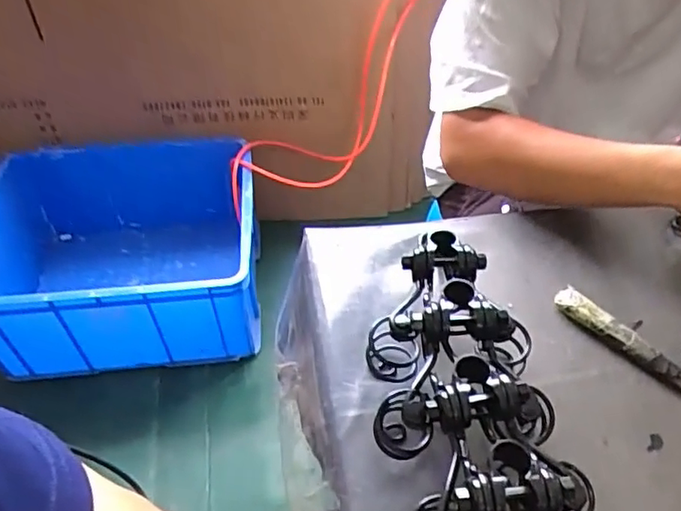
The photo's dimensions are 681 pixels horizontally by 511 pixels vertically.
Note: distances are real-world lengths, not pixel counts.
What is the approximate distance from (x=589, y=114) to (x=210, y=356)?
0.953 meters

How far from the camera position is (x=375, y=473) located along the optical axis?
1.431ft

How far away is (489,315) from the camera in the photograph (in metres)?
0.431

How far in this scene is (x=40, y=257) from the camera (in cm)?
156.7

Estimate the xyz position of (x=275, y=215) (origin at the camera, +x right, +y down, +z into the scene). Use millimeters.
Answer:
(-187, -115, 1654)

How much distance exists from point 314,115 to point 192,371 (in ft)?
2.307

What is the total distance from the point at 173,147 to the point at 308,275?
3.457ft

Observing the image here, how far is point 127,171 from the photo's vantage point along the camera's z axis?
5.125ft

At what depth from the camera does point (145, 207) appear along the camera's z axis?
5.282 ft

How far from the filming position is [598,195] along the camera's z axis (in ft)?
1.857

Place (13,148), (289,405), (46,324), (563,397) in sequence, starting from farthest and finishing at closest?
1. (13,148)
2. (46,324)
3. (289,405)
4. (563,397)

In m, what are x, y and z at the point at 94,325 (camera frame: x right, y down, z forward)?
(-0.507, 0.143, 1.203)

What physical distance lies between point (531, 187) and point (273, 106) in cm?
97.1

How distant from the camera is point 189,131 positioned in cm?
151.3

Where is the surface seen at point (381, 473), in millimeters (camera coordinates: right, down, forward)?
(32, 165, 436)

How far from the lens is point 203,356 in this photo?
1350 millimetres

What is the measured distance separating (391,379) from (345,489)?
0.313ft

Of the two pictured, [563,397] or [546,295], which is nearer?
[563,397]

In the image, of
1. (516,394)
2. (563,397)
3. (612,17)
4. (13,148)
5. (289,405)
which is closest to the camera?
(516,394)

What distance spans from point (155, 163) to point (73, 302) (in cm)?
51.9

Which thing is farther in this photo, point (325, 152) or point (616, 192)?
point (325, 152)

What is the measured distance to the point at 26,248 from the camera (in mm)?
1561
